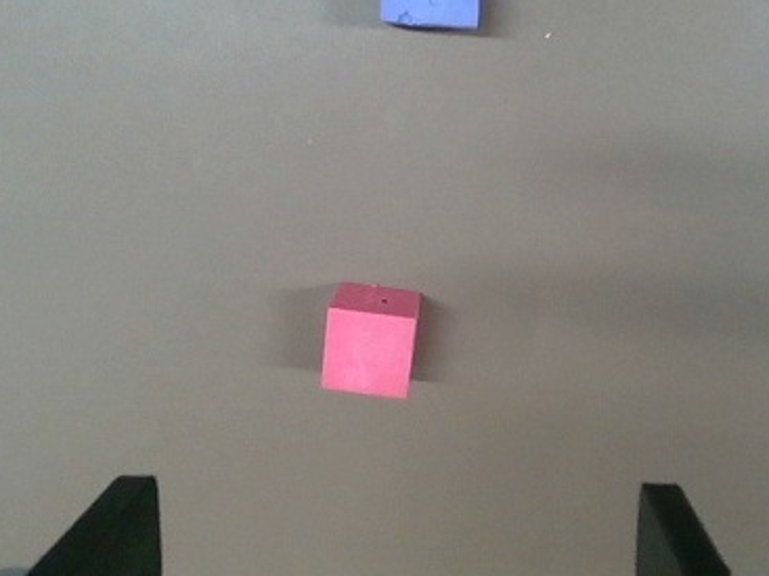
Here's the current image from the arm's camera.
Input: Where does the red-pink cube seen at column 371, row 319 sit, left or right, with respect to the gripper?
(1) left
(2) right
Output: 1
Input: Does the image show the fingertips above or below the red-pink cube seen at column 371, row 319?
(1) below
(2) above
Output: 1
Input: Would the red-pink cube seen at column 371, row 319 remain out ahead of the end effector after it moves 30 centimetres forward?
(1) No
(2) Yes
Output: 2
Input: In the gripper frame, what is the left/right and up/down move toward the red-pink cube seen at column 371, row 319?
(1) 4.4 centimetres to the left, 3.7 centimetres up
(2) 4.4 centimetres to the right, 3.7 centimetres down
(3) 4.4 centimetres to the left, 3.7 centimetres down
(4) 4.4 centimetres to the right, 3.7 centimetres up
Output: 3
